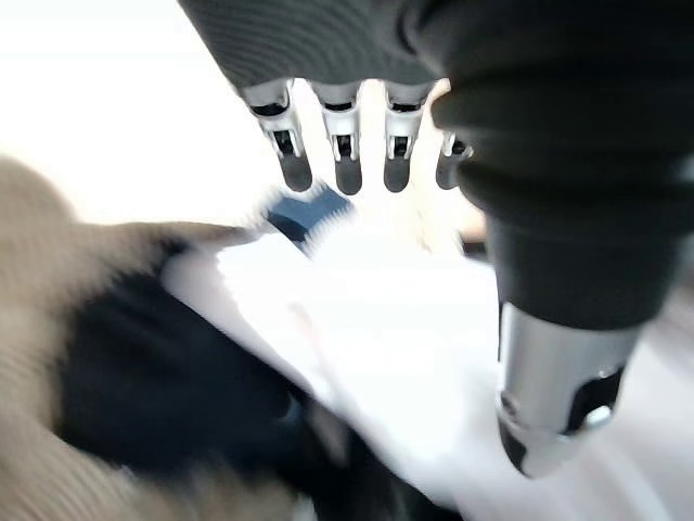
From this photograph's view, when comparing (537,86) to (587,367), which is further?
(587,367)

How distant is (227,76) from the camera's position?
3.79 inches

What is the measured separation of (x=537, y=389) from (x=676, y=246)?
42 millimetres

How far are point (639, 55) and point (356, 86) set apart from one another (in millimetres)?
97

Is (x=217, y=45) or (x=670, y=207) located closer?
(x=670, y=207)

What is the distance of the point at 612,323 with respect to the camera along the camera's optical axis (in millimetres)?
62

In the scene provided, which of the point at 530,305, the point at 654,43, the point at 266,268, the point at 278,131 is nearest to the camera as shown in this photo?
the point at 654,43

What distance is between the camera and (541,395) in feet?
0.26

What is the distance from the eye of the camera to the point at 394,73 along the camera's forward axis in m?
0.09

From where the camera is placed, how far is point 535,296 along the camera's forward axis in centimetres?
6.6

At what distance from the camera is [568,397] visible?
0.08 m

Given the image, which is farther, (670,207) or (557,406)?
(557,406)

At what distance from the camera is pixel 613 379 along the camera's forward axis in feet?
0.23

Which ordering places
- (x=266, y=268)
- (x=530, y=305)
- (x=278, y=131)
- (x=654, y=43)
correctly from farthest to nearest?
(x=266, y=268) > (x=278, y=131) > (x=530, y=305) > (x=654, y=43)

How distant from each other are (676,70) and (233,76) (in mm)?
96

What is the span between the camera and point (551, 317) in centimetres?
6.6

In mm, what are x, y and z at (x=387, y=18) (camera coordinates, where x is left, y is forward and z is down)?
(-6, 61, -47)

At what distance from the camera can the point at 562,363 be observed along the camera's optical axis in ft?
0.23

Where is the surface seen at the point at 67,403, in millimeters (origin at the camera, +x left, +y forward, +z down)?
(148, 176, 64)

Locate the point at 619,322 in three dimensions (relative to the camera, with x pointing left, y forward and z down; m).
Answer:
(-0.048, 0.061, 0.008)

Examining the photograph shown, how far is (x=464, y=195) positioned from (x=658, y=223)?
0.03 meters

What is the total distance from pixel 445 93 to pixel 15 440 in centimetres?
22.9
